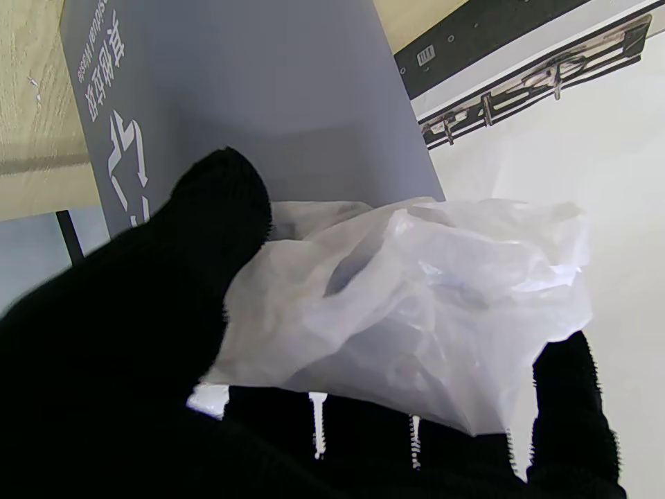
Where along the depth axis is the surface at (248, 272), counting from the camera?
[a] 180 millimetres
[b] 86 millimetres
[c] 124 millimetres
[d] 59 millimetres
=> b
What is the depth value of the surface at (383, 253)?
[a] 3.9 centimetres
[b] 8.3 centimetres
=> b
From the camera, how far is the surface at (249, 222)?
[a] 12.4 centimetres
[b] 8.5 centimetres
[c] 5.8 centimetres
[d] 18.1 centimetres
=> b
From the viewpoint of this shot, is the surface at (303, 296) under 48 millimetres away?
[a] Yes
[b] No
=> b
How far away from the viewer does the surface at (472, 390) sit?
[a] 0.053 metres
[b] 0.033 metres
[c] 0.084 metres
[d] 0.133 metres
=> c
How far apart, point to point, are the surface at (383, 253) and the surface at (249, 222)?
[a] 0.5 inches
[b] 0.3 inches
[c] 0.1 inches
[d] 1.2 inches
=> d
